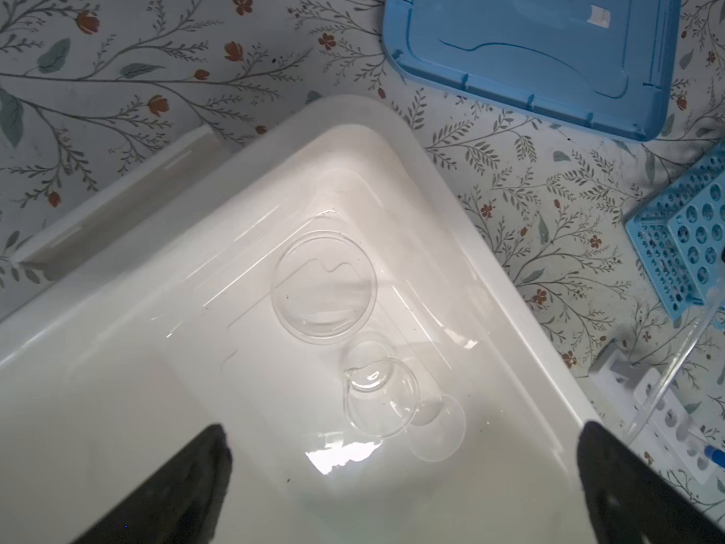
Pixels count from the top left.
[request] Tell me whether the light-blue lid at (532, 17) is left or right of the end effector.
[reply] right
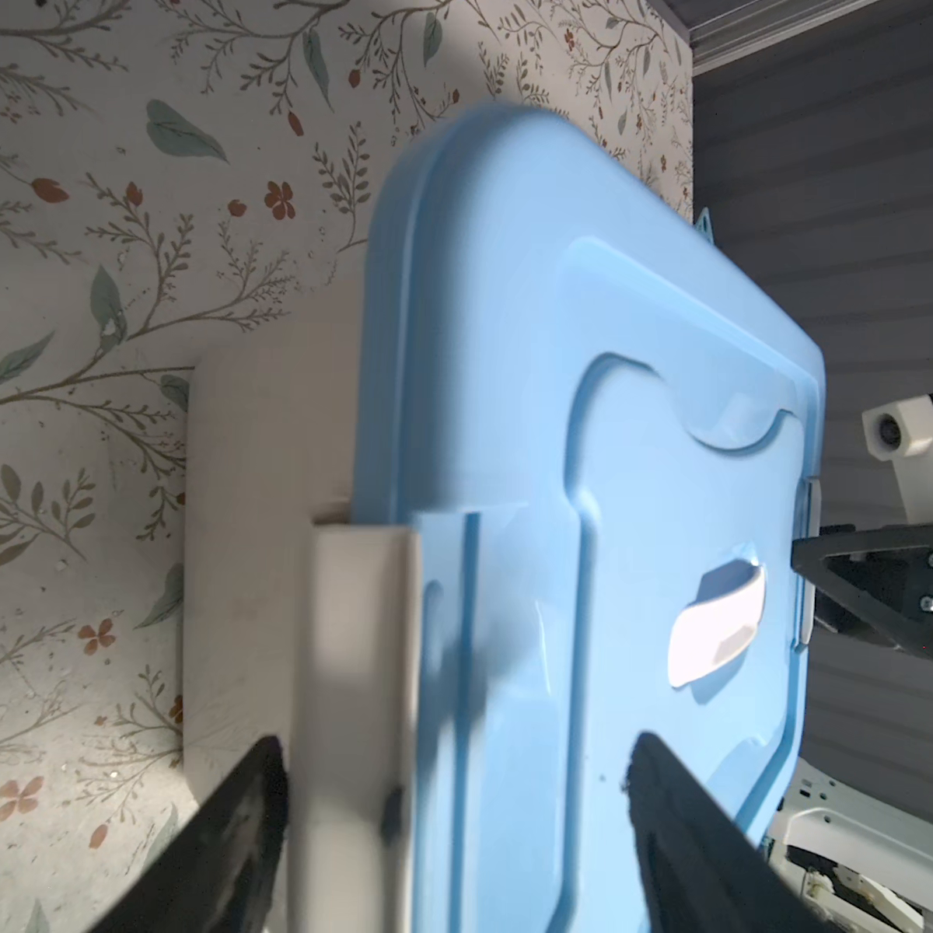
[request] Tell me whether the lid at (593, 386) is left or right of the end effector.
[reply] right
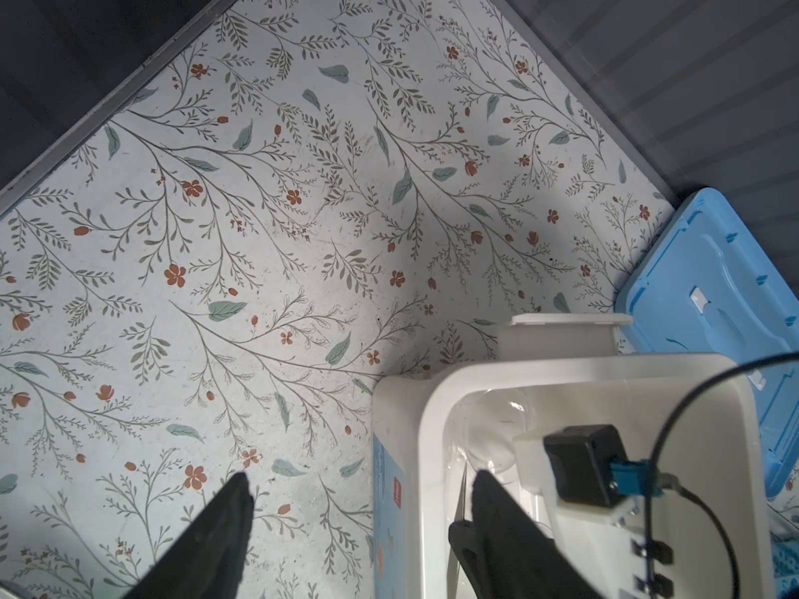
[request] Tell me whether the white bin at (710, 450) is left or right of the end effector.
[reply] right
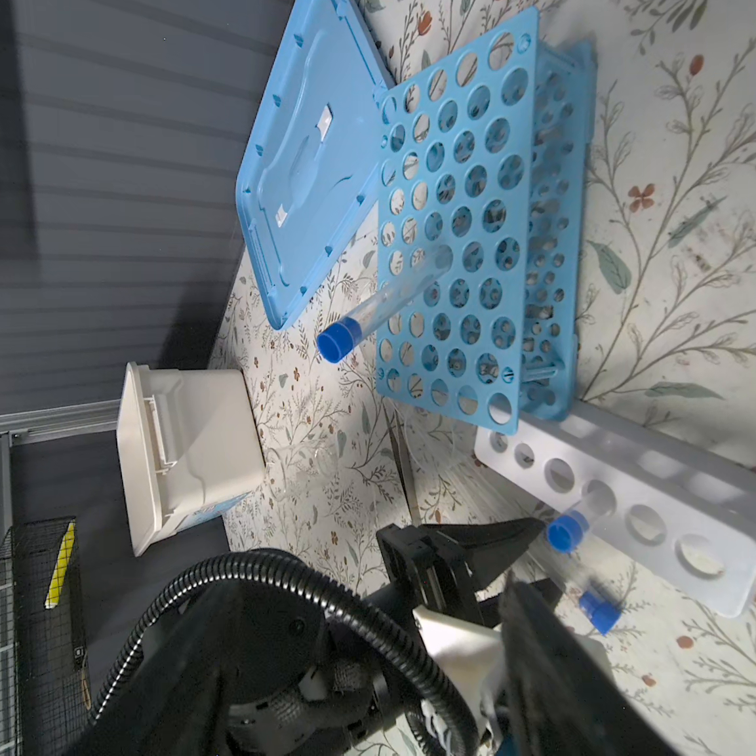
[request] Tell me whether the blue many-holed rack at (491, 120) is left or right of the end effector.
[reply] right
